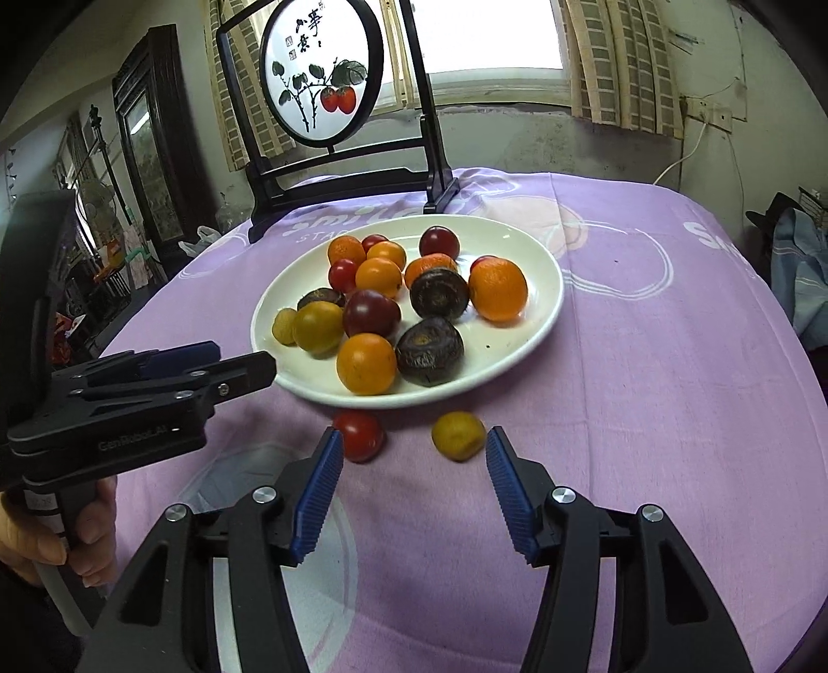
How wide does the small yellow-brown fruit seen at (458, 435) measure (mm)? 27
Please tell me the depth of the orange tomato seen at (366, 363) as seen from the camera. [mm] 176
Compute the depth of the red cherry tomato seen at (359, 435) in camera coordinates. [mm] 166
